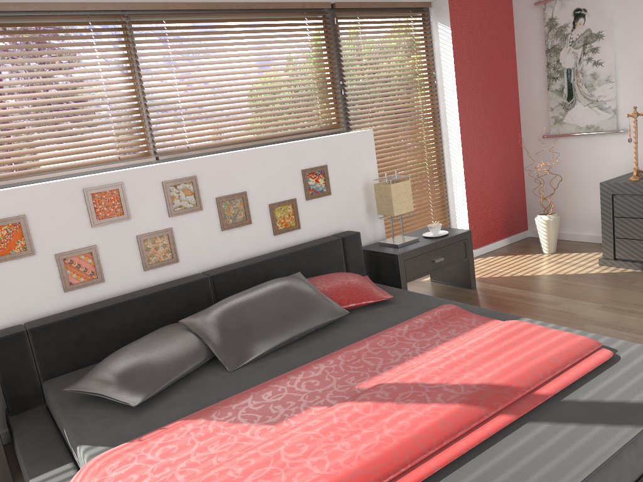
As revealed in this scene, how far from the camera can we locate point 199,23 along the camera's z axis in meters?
3.44

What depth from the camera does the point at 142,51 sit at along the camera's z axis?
3.26m

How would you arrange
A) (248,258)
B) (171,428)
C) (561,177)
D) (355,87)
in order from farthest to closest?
(561,177), (355,87), (248,258), (171,428)

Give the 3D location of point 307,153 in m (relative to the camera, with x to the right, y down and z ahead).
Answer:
(-0.09, -0.56, 3.57)

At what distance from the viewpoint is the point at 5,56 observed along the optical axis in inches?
110

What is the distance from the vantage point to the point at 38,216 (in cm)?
271

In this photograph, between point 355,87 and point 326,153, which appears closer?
point 326,153

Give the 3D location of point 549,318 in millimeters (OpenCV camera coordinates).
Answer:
(1329, 452, 3242)

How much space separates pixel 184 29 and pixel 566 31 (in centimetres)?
298

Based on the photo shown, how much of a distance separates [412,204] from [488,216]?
136 centimetres

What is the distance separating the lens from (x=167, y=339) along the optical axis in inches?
98.7

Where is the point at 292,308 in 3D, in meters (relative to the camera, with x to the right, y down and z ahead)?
(-0.14, 0.32, 2.67)

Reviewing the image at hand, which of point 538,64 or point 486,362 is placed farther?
point 538,64

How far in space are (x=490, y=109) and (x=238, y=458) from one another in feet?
12.8

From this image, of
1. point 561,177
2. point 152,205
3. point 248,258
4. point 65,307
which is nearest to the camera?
point 65,307

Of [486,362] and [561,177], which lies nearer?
[486,362]

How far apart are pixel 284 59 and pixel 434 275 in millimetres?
1910

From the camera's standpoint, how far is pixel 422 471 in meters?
1.52

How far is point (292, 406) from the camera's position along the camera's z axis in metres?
1.97

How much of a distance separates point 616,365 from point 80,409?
2.06 m

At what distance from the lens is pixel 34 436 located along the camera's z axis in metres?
2.34

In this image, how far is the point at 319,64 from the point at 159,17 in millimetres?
1156

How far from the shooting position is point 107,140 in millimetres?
3136
